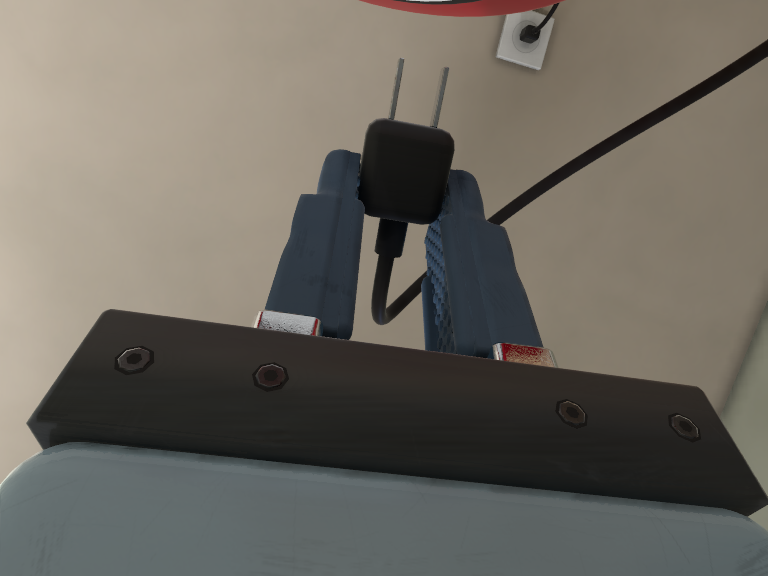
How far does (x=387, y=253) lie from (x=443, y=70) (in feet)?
0.178

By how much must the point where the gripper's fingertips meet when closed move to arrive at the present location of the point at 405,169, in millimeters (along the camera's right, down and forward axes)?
(2, -4, -23)

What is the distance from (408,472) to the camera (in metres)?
0.057

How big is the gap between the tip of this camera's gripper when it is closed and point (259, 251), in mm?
693

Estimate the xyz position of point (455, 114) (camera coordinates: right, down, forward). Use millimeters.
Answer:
(125, -304, 798)

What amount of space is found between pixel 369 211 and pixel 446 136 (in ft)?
0.098

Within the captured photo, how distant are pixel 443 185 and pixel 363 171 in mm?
23

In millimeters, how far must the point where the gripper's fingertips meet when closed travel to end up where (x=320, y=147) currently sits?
673

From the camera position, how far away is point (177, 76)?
2.381 ft

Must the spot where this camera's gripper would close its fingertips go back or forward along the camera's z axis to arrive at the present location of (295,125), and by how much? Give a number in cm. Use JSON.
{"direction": "forward", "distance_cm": 61.6}

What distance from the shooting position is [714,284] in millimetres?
947

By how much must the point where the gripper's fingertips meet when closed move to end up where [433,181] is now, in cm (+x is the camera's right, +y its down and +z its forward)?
(1.0, -0.1, -2.1)

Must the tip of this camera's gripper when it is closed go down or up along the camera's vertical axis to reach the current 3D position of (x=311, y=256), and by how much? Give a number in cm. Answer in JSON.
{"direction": "down", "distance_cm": 2.3}

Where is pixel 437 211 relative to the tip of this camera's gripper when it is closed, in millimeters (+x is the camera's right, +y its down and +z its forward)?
(12, 7, -17)

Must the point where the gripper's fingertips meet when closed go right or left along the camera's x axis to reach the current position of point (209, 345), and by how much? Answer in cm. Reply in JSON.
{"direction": "left", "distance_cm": 2.8}

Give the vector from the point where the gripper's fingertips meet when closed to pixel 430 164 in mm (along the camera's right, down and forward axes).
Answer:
(9, -5, -23)

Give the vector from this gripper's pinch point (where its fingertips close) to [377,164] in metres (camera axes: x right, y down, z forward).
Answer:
(-0.006, -0.005, -0.023)

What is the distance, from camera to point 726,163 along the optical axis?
0.889 metres

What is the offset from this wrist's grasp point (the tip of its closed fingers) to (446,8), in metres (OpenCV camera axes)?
(0.022, -0.085, 0.036)

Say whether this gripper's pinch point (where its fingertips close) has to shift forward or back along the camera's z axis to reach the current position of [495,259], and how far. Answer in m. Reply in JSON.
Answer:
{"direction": "back", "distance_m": 0.042}
